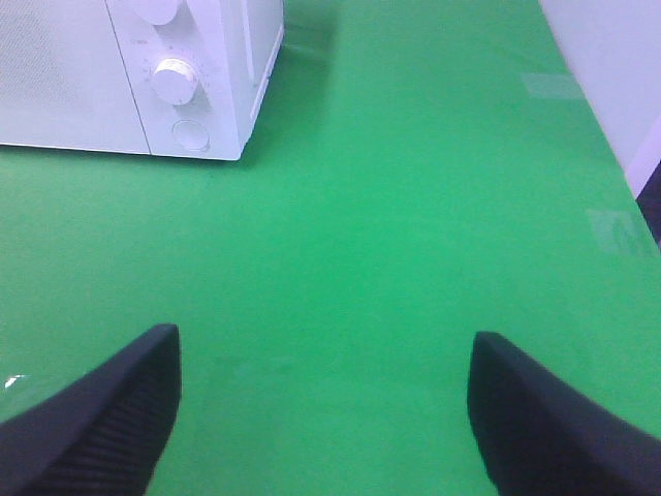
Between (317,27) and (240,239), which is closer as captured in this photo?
(240,239)

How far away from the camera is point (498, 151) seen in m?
0.57

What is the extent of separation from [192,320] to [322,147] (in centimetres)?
24.5

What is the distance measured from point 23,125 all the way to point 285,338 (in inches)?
13.42

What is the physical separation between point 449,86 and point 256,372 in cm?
44.0

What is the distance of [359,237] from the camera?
1.592ft

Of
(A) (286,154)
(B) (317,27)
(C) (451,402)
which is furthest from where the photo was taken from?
(B) (317,27)

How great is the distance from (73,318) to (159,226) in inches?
4.33

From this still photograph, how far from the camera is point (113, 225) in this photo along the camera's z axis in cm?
48.6

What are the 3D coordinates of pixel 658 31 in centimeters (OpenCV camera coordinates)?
(32.4, -19.5, 51.5)

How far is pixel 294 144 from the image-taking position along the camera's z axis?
1.874 ft

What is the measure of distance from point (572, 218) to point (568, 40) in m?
0.33

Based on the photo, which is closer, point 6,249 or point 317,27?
point 6,249

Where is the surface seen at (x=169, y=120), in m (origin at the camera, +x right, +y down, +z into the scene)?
(-0.153, -0.104, 0.494)

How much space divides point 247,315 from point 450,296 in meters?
0.17

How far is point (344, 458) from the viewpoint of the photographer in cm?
35.2

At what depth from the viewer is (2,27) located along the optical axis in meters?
0.44

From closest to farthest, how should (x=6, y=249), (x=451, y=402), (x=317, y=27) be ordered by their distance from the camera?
(x=451, y=402) < (x=6, y=249) < (x=317, y=27)

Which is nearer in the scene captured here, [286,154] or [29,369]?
[29,369]

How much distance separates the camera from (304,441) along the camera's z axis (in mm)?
359

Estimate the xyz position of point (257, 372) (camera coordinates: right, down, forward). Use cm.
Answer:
(-5.5, 10.9, 39.3)

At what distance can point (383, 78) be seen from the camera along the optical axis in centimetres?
66.3

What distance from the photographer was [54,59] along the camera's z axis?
0.46 metres
